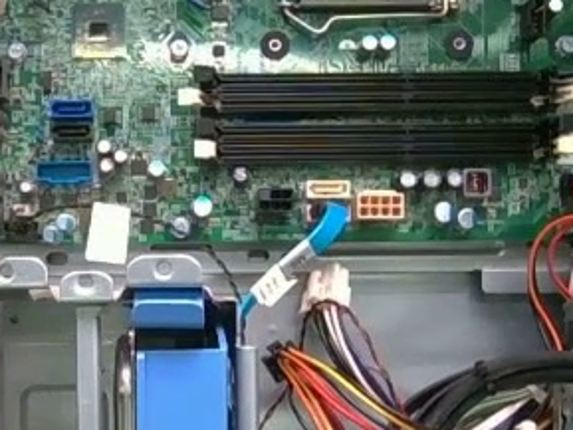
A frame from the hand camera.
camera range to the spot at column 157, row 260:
18.1 cm.
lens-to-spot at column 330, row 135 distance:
33.2 cm.
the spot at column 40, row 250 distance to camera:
31.9 cm.
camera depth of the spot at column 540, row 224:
34.5 cm.
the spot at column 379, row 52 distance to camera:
34.1 cm.
